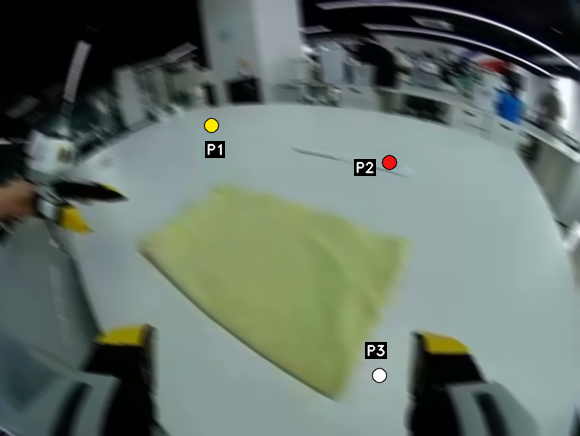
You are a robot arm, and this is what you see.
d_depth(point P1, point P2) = 488 millimetres
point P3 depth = 168 millimetres
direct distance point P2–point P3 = 464 millimetres
